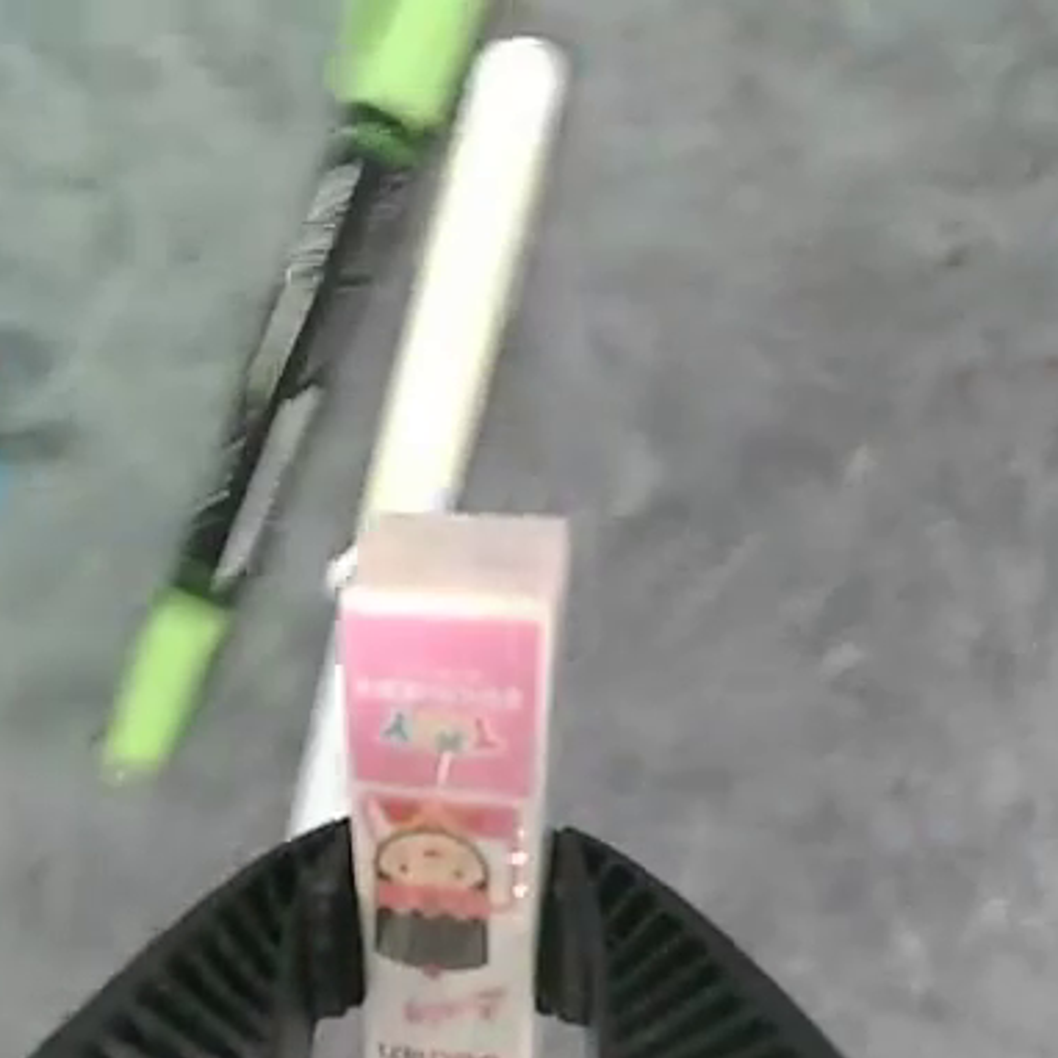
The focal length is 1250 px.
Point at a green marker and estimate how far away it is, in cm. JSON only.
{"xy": [397, 70], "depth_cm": 18.0}
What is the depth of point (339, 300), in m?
0.192
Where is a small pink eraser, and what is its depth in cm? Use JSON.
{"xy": [452, 596], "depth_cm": 10.2}
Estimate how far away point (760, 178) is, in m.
0.196
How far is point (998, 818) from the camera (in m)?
0.220
